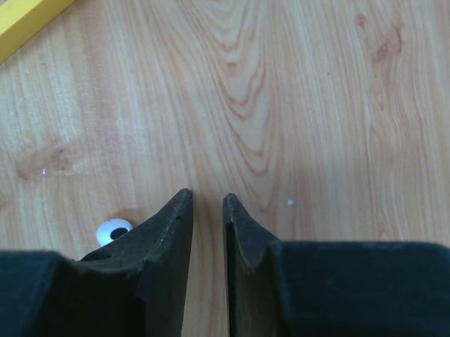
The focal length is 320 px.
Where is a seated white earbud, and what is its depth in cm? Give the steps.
Location: (115, 227)
Edges: (96, 238), (126, 221)
Apparent size = √((126 - 96)² + (238 - 221)²) = 34 px
Real size ≈ 1.6 cm
Distance from the camera = focal length · real size / apparent size = 320 · 1.6 / 34 = 15.1 cm
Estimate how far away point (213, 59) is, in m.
0.157
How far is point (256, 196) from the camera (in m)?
0.157
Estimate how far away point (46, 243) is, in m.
0.146
